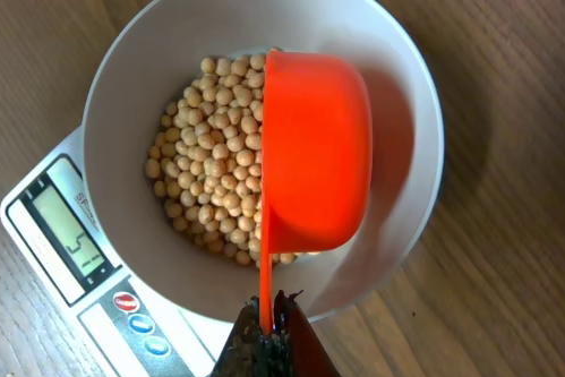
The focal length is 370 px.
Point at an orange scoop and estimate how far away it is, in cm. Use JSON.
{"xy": [317, 117], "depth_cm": 10.3}
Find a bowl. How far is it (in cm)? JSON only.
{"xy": [181, 30], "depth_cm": 12.8}
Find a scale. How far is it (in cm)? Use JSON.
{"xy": [154, 343], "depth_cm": 19.5}
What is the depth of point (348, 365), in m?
0.202
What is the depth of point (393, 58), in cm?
11.8
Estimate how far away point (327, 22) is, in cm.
12.6
